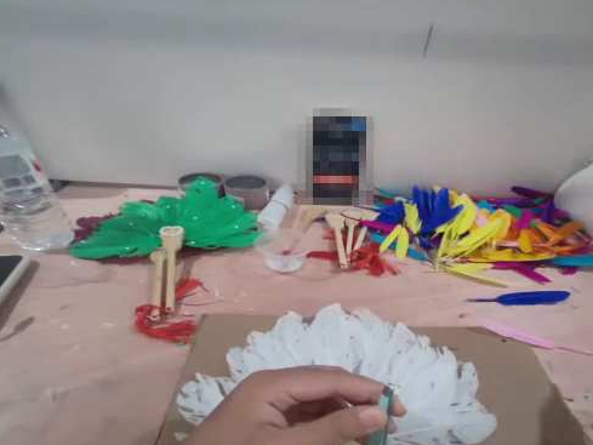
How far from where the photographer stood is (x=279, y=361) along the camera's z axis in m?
0.314

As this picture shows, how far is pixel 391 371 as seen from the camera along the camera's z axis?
0.969ft

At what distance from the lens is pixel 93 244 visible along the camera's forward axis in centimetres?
49.1

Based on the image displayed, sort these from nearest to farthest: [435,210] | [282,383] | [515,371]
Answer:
[282,383]
[515,371]
[435,210]

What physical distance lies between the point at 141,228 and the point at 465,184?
497mm

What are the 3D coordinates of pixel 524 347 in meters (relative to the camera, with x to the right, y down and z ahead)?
(0.221, 0.159, 0.340)

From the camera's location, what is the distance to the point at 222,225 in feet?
1.700

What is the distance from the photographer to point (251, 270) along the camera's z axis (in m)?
0.454

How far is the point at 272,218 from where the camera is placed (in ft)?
1.809

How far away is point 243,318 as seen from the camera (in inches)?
14.93

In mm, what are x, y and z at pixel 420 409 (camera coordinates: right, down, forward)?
(94, 187, 264)

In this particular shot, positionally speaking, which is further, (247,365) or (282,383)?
(247,365)

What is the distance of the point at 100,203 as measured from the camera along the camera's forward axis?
2.006ft

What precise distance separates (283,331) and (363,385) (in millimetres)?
165

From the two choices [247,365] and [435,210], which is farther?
[435,210]

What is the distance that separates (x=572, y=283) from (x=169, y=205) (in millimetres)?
539

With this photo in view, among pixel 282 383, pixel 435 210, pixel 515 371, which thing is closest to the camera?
pixel 282 383

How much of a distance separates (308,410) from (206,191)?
1.402ft

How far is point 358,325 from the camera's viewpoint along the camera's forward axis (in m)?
0.349

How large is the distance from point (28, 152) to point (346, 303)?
1.263 ft

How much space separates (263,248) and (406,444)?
0.321 metres

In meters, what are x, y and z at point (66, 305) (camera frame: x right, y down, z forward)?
(-0.231, 0.113, 0.402)
